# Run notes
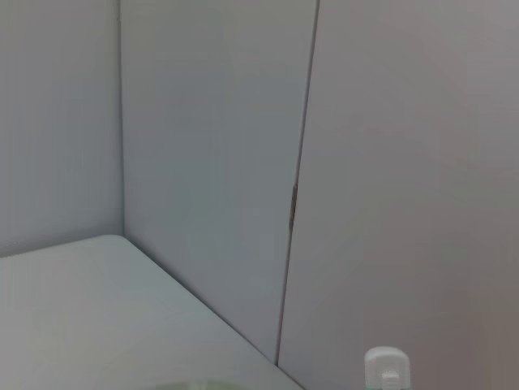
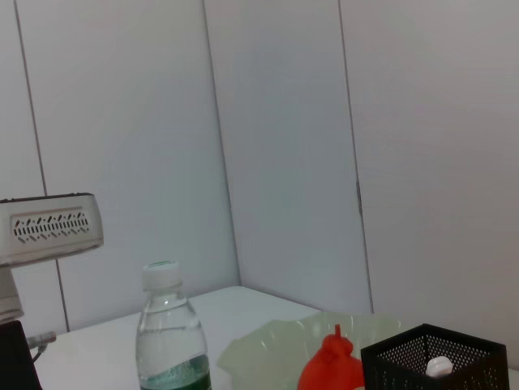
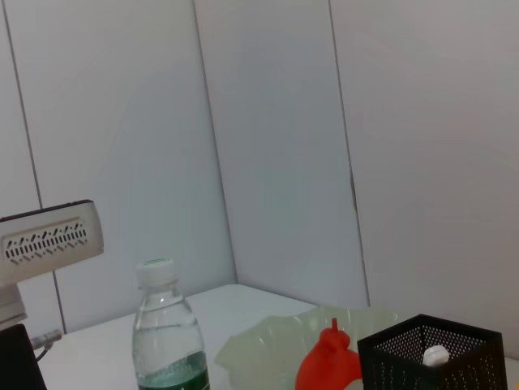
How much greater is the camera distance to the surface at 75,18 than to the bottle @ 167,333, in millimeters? About 453 millimeters further away.
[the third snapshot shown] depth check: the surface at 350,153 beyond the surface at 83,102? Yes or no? no
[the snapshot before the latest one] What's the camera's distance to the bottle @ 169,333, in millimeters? Depth: 405 millimeters.
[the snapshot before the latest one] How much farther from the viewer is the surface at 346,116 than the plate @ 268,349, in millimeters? My estimate is 117 millimeters.
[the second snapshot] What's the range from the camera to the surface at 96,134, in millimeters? About 875 millimeters from the camera.
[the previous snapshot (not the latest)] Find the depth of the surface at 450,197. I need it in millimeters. Maybe 566 millimeters.
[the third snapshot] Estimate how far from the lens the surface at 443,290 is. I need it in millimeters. It's about 592 millimeters away.
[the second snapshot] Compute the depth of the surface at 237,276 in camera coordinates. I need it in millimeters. Somewhere near 1037 millimeters.
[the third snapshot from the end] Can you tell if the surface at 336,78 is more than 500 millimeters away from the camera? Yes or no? no
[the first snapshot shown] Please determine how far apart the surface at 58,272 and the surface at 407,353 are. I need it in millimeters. 488 millimeters
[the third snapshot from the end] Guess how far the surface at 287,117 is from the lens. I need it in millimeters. Estimated at 466 millimeters.
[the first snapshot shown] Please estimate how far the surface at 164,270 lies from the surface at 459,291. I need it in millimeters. 467 millimeters or so.
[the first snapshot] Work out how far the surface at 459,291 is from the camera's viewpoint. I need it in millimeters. That's 360 millimeters.
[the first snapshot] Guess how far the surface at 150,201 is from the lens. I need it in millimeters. It's 724 millimeters away.
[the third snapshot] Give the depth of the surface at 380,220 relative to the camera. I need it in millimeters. It's 657 millimeters away.
